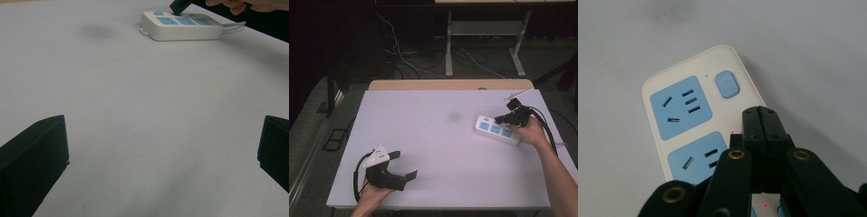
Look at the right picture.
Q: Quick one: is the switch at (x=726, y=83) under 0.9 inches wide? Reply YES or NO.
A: YES
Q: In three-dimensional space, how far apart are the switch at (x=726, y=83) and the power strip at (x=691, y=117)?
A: The distance is about 1.2 inches.
